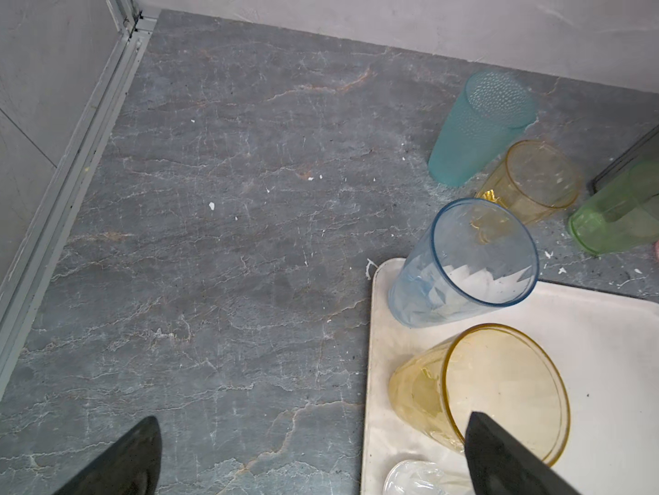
Suppose a robot must pull the tall translucent blue tumbler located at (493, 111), not push it, so it ends up further off-centre in the image. Which side of the tall translucent blue tumbler should the gripper hold, right or left?
Answer:
right
Suppose a robot must pull the tall translucent blue tumbler, not push it, so it ends up further off-centre in the image. Which side of the tall translucent blue tumbler should the gripper hold, right or left?
Answer:
right
